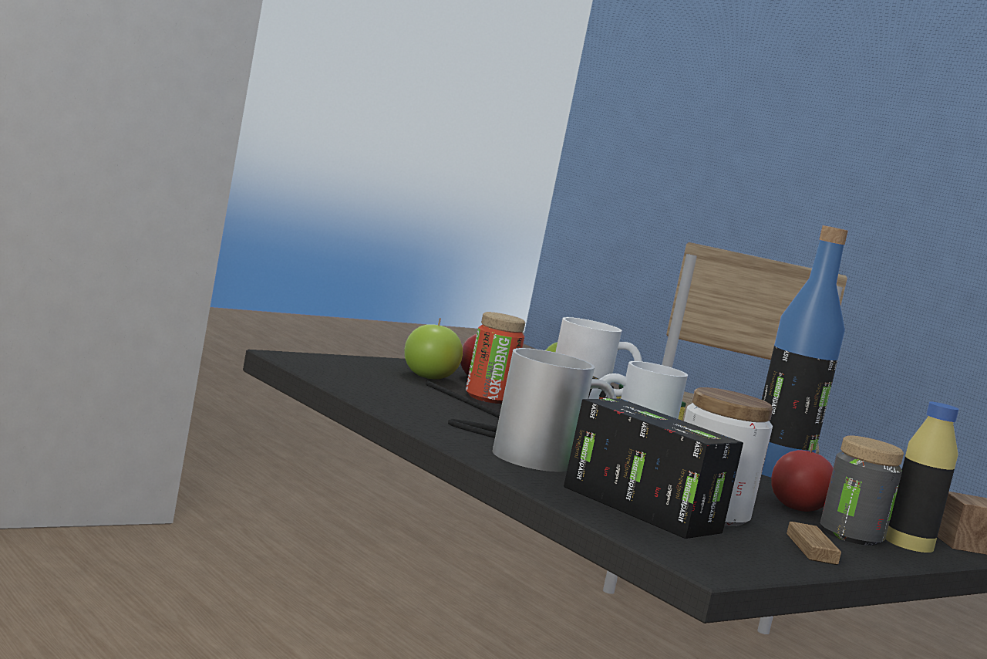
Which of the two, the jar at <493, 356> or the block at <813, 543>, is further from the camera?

The jar

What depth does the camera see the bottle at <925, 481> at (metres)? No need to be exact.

1.4 m

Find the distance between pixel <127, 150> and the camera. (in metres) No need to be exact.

3.0 m

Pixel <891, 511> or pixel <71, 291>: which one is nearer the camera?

Pixel <891, 511>

